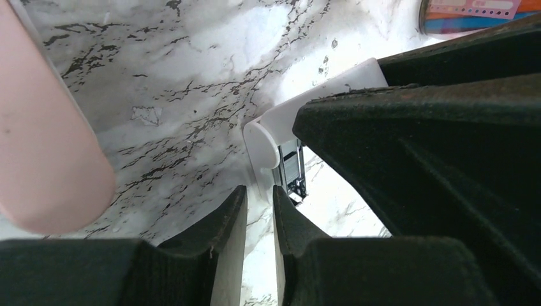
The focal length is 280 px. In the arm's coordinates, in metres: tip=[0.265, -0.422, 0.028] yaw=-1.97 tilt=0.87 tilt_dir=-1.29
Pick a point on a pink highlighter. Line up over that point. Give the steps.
Pink highlighter: at (57, 174)
Spot straight below the gripper: (246, 184)
Error right in the picture ~ -0.083 m
Error up in the picture ~ 0.045 m
Picture right, in the arm's axes = (cos(yaw), sin(yaw)) = (cos(-1.97), sin(-1.97)) = (-0.389, -0.921)
Picture up, in the arm's axes = (-sin(yaw), cos(yaw)) = (0.921, -0.389)
Move = error right * picture right + error up * picture up = -0.083 * (-0.389, -0.921) + 0.045 * (0.921, -0.389) = (0.074, 0.059) m
Goal = tip + move = (0.265, -0.422) + (0.074, 0.059) = (0.339, -0.363) m
Distance to move = sqrt(0.074**2 + 0.059**2) = 0.095 m
Lined up before moving (within 0.02 m)? 0.095 >= 0.02, so no
